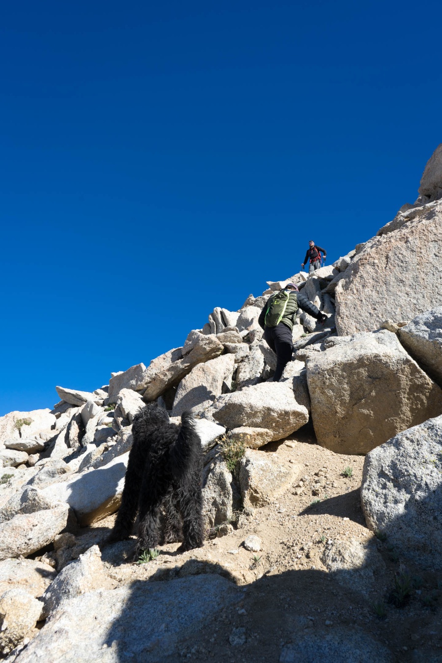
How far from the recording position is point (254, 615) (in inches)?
143

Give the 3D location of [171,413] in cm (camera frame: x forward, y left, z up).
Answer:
(1244, 145, -240)

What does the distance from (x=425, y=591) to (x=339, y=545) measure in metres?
0.85

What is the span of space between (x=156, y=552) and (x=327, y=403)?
11.6ft

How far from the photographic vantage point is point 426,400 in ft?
21.8

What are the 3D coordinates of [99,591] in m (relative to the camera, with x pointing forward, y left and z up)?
(4.13, 1.19, -2.54)

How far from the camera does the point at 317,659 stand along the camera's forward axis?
9.94ft

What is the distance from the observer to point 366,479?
15.8ft

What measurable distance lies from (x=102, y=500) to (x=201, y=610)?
12.0ft

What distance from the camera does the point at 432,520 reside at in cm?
421

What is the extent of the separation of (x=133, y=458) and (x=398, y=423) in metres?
4.13

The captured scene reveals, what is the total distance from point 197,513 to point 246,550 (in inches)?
30.1

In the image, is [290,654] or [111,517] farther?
[111,517]

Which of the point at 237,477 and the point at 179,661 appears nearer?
the point at 179,661

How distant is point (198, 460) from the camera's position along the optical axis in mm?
5453

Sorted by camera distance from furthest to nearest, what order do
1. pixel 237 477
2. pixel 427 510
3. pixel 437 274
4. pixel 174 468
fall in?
1. pixel 437 274
2. pixel 237 477
3. pixel 174 468
4. pixel 427 510

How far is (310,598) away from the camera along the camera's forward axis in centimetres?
376

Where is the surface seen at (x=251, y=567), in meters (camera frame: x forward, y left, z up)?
(4.70, -0.34, -2.62)

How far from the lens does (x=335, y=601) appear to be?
146 inches

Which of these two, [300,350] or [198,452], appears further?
[300,350]

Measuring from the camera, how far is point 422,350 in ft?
22.5

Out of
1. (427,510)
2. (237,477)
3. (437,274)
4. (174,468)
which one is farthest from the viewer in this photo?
(437,274)

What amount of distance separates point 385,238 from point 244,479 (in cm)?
745
